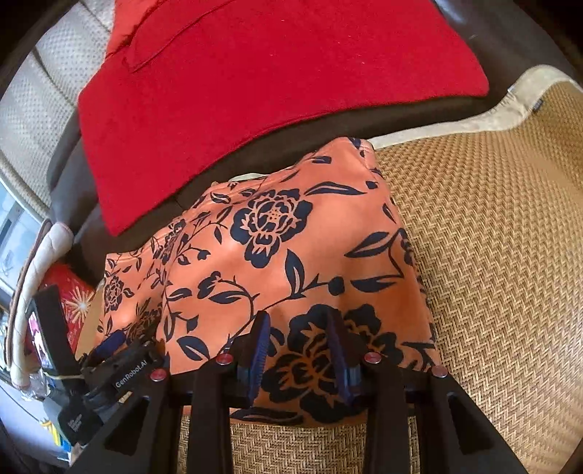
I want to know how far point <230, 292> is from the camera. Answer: 15.8 centimeters
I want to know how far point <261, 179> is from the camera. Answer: 23.6 centimeters
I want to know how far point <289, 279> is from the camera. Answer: 14.2 centimeters
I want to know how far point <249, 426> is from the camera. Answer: 12.0 centimeters
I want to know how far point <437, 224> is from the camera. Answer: 14.3 centimeters
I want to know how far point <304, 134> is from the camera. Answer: 29.3 centimeters
